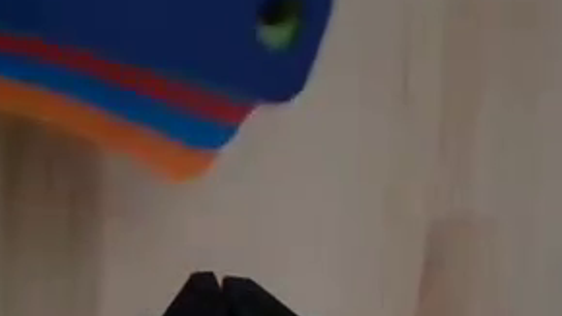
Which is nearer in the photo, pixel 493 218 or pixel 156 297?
pixel 156 297

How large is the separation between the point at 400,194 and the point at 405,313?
40 millimetres

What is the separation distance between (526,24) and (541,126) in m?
0.035

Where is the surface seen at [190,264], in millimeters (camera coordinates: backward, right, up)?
(-180, -26, -31)

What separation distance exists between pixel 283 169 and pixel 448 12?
75 mm

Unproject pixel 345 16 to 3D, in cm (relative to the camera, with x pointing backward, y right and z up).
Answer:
(-19.7, 1.8, 4.2)

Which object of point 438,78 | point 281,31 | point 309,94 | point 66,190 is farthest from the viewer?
point 438,78

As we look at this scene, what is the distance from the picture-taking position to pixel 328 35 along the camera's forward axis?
0.195m

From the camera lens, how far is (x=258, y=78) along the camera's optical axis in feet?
0.334

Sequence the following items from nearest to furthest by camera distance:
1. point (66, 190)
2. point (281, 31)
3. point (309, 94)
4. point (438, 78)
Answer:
point (281, 31), point (66, 190), point (309, 94), point (438, 78)

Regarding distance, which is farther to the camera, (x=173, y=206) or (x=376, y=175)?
(x=376, y=175)

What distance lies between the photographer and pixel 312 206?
0.197 m

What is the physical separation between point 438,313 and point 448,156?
5.3 centimetres

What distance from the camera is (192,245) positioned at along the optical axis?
0.589 feet

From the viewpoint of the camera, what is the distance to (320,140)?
0.196m

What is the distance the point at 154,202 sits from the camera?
6.83 inches

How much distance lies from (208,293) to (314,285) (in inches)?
4.30

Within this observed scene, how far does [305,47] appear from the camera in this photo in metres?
0.106

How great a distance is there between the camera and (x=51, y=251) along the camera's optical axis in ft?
0.529

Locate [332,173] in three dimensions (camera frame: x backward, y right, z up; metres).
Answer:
(-0.199, 0.015, -0.005)

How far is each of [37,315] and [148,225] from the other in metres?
0.039

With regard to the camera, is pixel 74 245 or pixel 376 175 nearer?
pixel 74 245

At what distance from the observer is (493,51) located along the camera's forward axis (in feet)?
0.731
